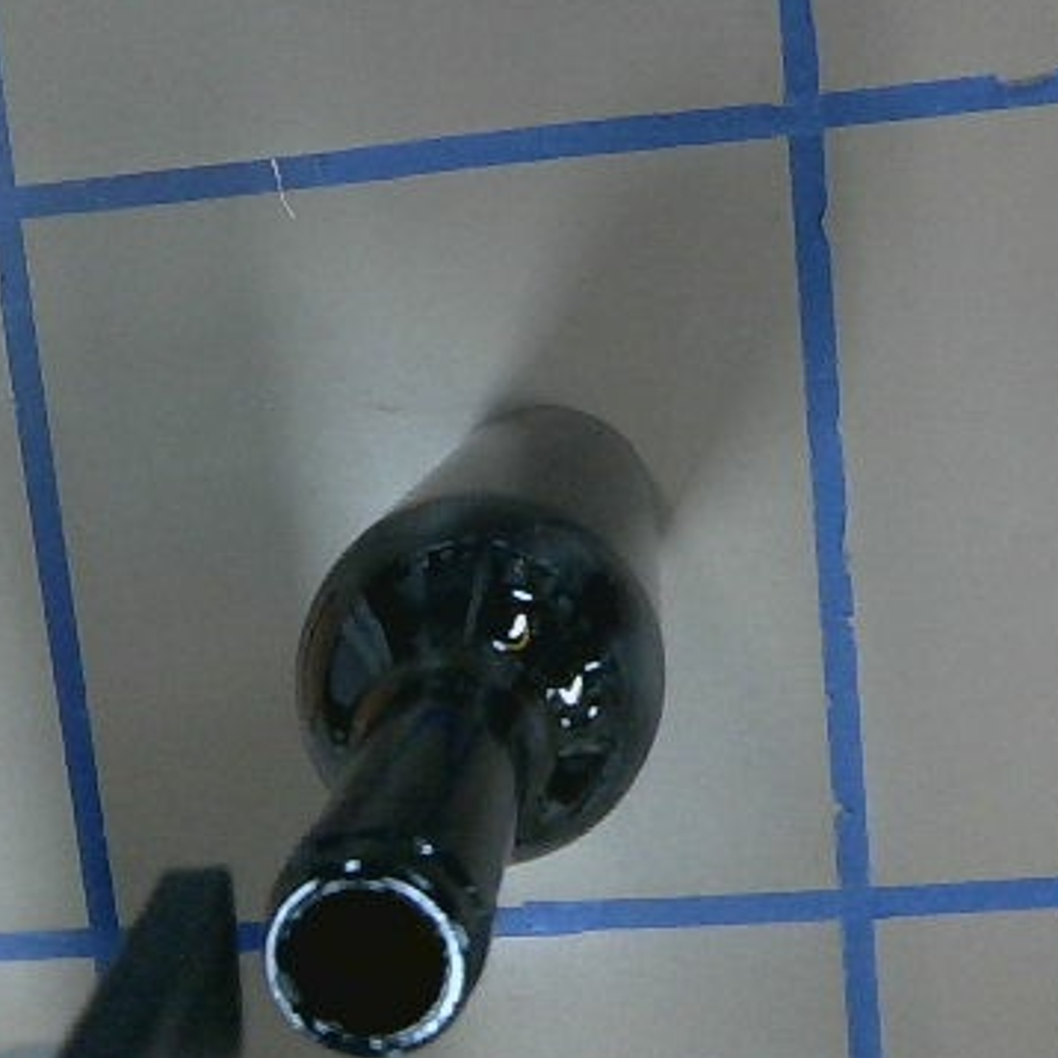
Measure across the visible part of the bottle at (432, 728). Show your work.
True size ≈ 6.5 cm
Edge pixels: (304, 713), (644, 753)
Size in pixels = √((644 - 304)² + (753 - 713)²) = 342 px
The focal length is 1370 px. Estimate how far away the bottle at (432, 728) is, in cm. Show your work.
Depth = focal length × true size / size in pixels = 1370 × 6.5 / 342 = 26.0 cm
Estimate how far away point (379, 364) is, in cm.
41.7
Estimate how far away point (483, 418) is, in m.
0.417
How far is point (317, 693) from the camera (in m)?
0.260
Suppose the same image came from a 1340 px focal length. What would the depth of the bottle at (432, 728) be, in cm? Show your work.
Depth = focal length × true size / size in pixels = 1340 × 6.5 / 342 = 25.5 cm
